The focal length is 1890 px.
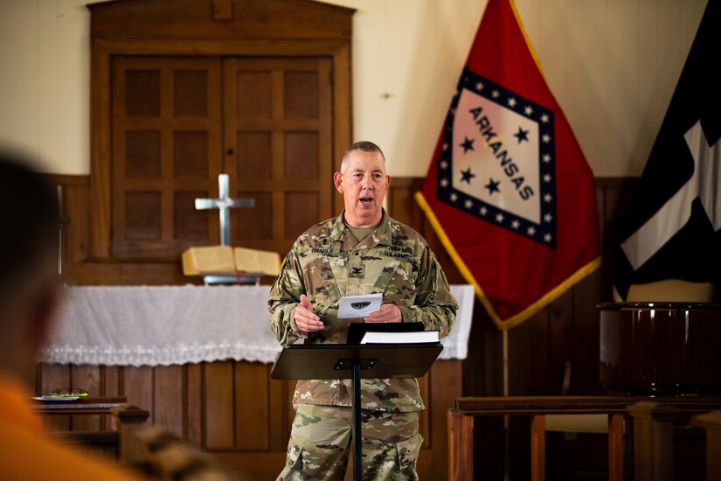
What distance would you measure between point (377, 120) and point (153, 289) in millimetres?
3295

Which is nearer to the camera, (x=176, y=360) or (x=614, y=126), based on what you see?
(x=176, y=360)

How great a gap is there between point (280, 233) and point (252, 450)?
3188 mm

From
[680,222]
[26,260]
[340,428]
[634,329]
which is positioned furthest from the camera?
[680,222]

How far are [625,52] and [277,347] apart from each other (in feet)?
14.0

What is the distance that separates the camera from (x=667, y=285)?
1180 centimetres

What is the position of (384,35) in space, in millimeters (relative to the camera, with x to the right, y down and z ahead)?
(169, -1469, 13567)

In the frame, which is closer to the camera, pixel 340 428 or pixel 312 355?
pixel 312 355

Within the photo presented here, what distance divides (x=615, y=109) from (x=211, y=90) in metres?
2.89

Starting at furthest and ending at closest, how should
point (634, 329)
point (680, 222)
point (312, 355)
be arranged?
point (680, 222)
point (634, 329)
point (312, 355)

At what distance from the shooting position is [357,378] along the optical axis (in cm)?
589

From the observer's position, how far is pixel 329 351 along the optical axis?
5515mm

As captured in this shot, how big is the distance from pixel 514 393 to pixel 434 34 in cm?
262

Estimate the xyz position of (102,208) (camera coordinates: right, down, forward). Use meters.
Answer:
(-1.83, -0.23, 13.42)

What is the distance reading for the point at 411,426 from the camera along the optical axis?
665 centimetres

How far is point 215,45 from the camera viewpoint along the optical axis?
13.5 meters

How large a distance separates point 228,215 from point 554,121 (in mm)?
2348

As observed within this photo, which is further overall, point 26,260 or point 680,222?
point 680,222

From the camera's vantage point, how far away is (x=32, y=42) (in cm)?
1352

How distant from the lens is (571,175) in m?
13.0

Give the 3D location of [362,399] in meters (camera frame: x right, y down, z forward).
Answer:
(0.01, 0.55, 6.61)

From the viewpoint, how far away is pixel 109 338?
10.6m

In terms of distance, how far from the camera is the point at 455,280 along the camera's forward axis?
1328cm
